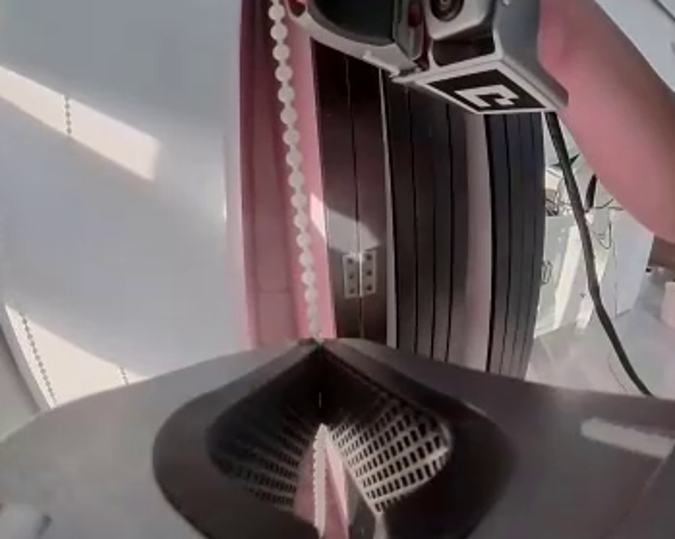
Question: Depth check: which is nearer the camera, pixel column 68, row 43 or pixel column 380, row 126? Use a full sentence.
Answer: Out of pixel column 68, row 43 and pixel column 380, row 126, closest to the camera is pixel column 68, row 43.

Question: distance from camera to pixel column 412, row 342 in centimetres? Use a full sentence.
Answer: Relative to the camera, pixel column 412, row 342 sits at a depth of 51.6cm.

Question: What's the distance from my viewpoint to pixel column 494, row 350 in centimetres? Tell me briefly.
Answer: Pixel column 494, row 350 sits 59.6cm from the camera.

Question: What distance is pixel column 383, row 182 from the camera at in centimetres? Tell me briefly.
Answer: The camera is separated from pixel column 383, row 182 by 27.6cm.

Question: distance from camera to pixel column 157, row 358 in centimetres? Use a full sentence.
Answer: The image puts pixel column 157, row 358 at a depth of 24.6cm.

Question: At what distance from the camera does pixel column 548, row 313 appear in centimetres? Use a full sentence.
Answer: Pixel column 548, row 313 has a depth from the camera of 133.9cm.

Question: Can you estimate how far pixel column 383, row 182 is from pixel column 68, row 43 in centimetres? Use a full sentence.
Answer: The segment joining pixel column 68, row 43 and pixel column 383, row 182 has a length of 29.9cm.

